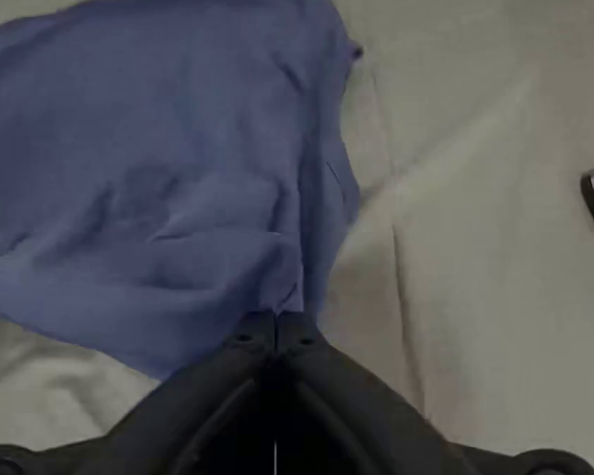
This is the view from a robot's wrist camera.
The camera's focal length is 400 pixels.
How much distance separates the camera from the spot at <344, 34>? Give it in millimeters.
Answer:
About 341 millimeters
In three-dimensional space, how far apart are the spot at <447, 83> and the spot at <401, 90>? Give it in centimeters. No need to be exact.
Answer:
About 5 centimeters
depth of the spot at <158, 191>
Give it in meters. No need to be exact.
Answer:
About 0.25 meters
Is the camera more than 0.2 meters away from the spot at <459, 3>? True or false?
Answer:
True
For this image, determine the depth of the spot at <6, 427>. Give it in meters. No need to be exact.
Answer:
About 0.19 meters
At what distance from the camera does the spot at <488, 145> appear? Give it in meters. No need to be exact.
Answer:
About 0.28 meters
